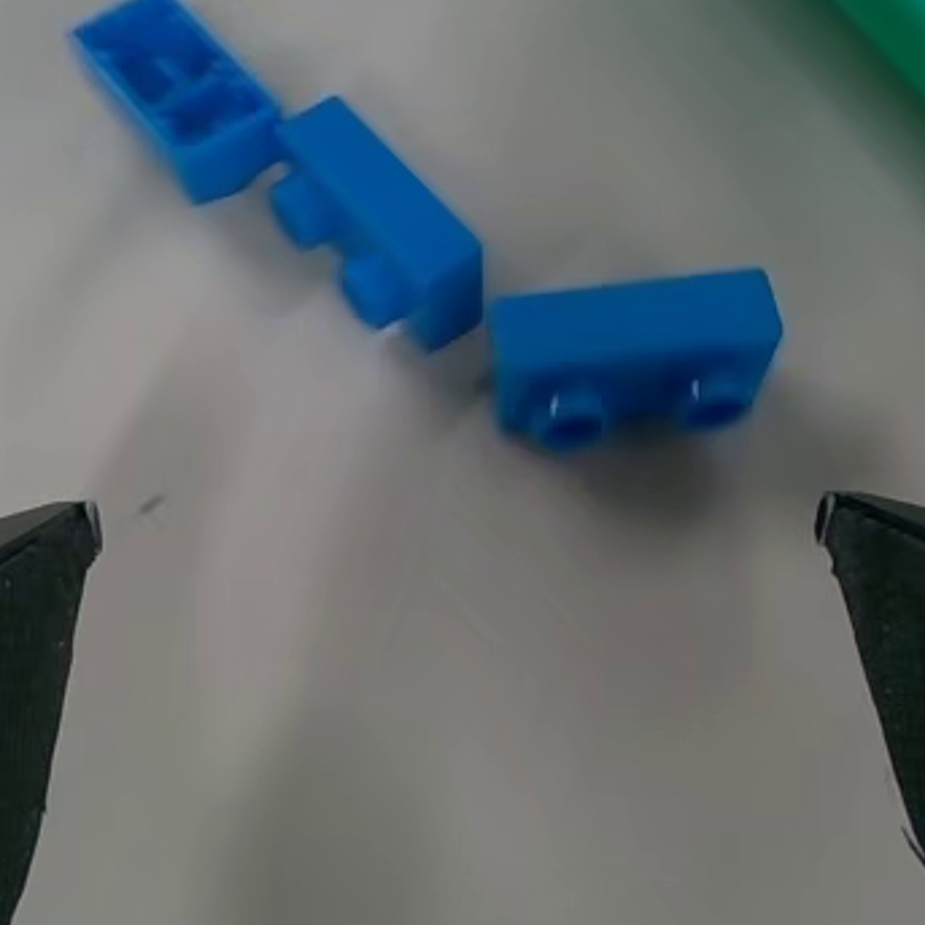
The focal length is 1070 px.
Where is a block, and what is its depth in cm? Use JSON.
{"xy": [678, 351], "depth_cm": 11.8}
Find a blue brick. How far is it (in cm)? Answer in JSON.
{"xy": [192, 98], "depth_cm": 14.6}
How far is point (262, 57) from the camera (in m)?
0.164
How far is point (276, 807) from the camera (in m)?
0.110
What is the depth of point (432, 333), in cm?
13.6
